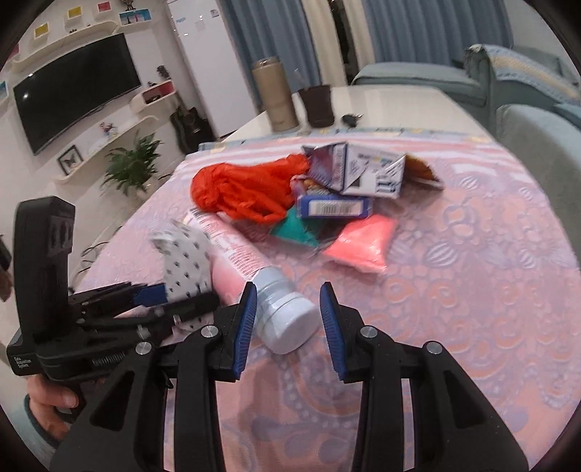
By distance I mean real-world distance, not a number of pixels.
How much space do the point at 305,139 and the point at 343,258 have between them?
31.7 centimetres

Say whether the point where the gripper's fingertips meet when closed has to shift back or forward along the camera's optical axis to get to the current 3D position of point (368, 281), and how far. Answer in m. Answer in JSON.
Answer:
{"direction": "forward", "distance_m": 0.037}

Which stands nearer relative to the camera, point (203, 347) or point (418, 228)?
point (203, 347)

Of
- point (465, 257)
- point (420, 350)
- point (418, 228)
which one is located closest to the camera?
point (420, 350)

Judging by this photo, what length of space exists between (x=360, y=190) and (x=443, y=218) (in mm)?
104

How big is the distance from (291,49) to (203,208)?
226.4cm

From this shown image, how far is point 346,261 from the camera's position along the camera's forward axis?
0.549ft

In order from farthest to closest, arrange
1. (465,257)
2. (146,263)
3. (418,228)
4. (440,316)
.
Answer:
(146,263) > (418,228) > (465,257) > (440,316)

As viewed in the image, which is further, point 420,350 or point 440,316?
point 440,316

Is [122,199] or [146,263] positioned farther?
[122,199]

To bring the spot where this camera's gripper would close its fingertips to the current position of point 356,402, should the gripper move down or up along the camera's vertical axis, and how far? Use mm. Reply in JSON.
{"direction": "down", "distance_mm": 65}

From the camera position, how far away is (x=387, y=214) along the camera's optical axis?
21.1 cm

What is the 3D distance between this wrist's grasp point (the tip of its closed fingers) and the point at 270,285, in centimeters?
1.6

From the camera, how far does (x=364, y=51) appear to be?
1.435 m

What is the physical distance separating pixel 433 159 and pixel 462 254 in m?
0.168

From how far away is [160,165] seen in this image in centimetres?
169.7

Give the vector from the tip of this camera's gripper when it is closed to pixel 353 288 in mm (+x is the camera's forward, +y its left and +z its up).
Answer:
(36, -48, -4)

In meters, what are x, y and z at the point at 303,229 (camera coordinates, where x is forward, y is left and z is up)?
(0.193, -0.011, 0.005)

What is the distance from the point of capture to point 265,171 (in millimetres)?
210

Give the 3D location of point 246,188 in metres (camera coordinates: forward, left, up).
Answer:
(0.186, 0.037, 0.040)

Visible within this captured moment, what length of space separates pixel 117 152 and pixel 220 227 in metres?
1.791

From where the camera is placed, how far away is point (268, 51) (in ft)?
5.495

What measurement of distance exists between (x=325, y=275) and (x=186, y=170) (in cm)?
45.0

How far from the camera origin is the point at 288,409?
4.37 inches

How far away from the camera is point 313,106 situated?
429mm

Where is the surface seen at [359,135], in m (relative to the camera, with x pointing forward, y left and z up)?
(0.371, -0.128, 0.186)

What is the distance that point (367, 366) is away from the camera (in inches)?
2.46
